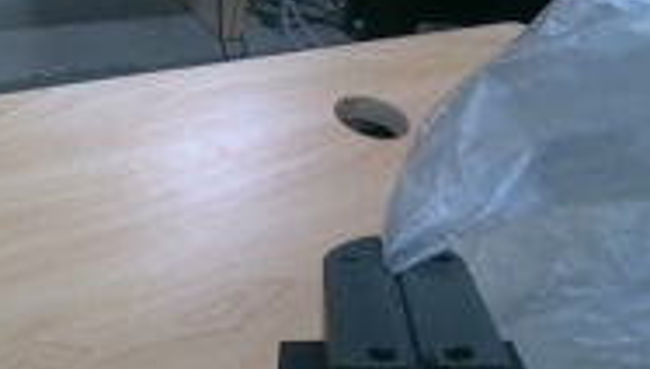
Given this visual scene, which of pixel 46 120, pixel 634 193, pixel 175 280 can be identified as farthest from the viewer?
pixel 46 120

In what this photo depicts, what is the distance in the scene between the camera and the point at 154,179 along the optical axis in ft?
1.27

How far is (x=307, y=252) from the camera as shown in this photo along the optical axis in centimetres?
36.9

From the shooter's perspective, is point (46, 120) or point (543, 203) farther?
point (46, 120)

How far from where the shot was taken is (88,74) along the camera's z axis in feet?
5.07

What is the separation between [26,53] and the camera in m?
1.55

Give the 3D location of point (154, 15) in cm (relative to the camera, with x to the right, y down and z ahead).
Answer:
(-39.8, -38.9, 180.0)

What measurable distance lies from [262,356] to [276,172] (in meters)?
0.13

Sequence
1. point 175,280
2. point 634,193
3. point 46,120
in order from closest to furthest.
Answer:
point 634,193 → point 175,280 → point 46,120

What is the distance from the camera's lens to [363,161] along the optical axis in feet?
1.46

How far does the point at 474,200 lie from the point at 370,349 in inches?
1.60

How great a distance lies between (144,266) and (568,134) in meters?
0.25

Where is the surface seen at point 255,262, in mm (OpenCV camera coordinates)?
(-33, 37, 355)

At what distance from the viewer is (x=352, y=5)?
1630 mm

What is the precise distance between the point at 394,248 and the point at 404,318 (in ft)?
0.06

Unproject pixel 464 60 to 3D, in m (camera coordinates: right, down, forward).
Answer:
(0.105, -0.092, 0.586)

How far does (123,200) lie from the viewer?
1.209 feet

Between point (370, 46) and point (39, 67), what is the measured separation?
1.14m

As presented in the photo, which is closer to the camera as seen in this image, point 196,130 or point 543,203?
point 543,203

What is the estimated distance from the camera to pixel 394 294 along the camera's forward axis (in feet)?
0.31

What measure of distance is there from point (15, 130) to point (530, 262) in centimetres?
33.9

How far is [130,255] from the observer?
1.113 feet
